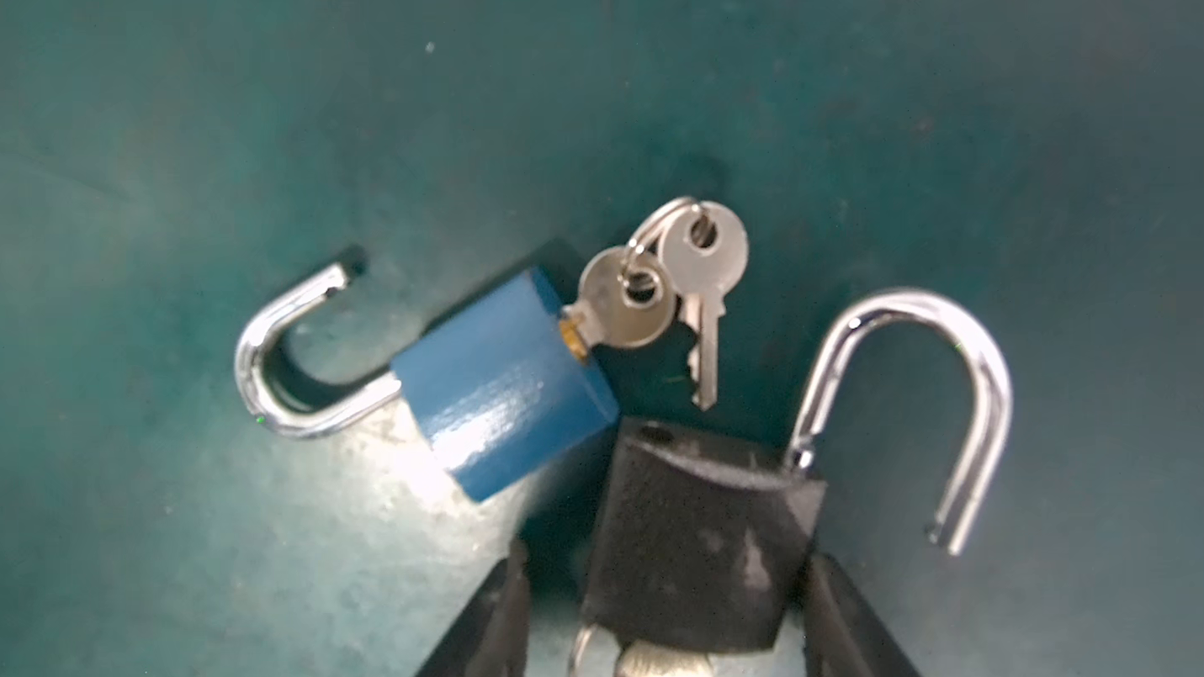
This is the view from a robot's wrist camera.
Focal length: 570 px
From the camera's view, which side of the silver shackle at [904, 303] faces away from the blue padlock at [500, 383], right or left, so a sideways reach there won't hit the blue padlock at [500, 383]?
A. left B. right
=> B
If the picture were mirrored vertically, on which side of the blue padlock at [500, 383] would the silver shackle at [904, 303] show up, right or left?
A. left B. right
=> B
